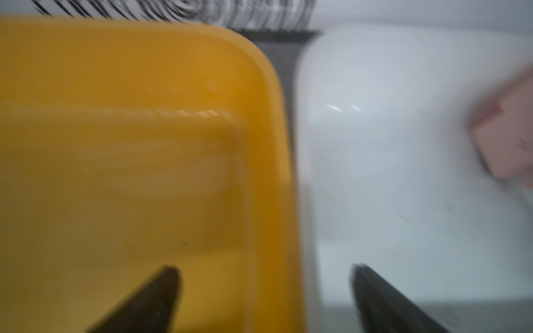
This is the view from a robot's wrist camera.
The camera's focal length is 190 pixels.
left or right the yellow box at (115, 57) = Left
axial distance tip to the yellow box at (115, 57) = 8.4 centimetres
